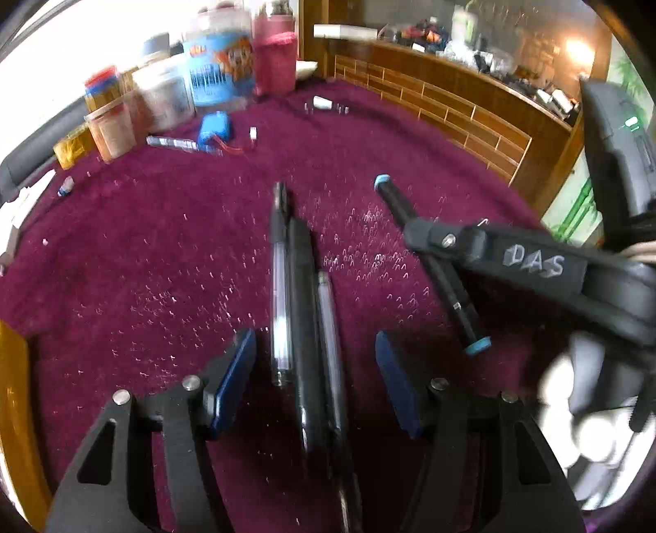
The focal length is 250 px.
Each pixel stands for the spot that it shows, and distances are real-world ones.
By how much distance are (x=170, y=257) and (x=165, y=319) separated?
0.054m

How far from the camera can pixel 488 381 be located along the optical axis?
0.420 feet

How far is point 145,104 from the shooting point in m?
0.233

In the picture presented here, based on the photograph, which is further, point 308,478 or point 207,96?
point 207,96

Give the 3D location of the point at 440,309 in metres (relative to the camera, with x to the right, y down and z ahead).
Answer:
(0.077, 0.029, 0.160)

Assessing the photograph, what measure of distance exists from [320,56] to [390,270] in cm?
143.0

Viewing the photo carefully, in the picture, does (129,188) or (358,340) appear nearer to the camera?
(358,340)

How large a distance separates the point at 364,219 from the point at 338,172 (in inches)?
2.94

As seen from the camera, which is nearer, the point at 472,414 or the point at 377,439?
the point at 472,414

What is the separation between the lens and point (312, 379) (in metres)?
0.117

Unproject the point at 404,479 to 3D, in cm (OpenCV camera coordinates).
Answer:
(4.2, 11.1, 9.4)

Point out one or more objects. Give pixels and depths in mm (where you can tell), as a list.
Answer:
- gold-rimmed tray [12, 390]
- clear pen [281, 295]
- black pen [301, 287]: 146 mm
- slim pen [328, 328]: 139 mm
- black marker [443, 275]

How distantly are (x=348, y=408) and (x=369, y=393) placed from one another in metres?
0.015

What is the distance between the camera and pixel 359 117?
344 millimetres

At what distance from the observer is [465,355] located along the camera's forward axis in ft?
0.457

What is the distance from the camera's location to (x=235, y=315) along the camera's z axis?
148 millimetres

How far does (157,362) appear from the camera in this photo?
0.400 ft

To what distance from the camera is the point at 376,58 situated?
766 mm
